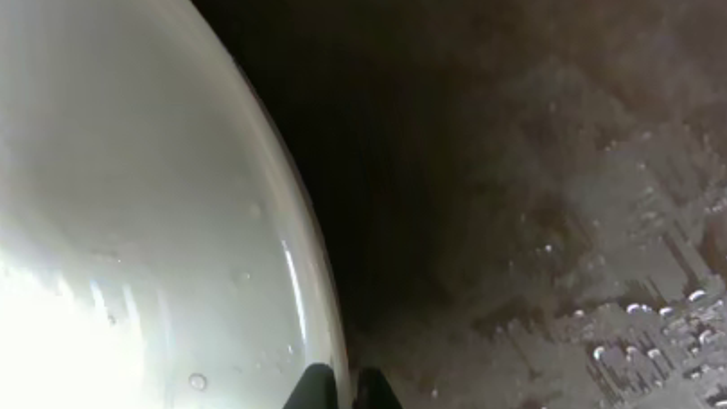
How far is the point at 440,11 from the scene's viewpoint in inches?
3.33

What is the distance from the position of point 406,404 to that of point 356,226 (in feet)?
0.110

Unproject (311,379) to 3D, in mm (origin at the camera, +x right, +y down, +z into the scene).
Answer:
(-8, 26, 87)

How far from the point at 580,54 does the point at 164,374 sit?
0.087 meters

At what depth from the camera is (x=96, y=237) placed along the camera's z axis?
0.100 meters

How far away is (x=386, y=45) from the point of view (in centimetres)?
8.8

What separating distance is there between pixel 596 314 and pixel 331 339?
4.2cm

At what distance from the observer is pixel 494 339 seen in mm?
97

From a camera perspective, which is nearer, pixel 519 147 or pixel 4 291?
pixel 519 147

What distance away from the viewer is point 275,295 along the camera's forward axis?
9.7 centimetres

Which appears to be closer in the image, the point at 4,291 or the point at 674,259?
the point at 674,259

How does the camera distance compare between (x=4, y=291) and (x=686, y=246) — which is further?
(x=4, y=291)

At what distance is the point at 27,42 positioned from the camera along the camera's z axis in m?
0.093

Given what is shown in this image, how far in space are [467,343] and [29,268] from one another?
0.261 ft

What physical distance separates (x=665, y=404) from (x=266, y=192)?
0.230ft

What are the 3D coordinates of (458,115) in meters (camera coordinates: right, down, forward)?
(0.014, -0.014, 0.088)

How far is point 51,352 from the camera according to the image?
10.9 cm

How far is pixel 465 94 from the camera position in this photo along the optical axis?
0.087 m

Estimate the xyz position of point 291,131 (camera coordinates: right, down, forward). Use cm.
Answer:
(-1.2, -1.2, 9.4)

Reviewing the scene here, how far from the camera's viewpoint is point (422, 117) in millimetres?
90

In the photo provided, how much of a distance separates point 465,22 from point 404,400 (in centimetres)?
6.4
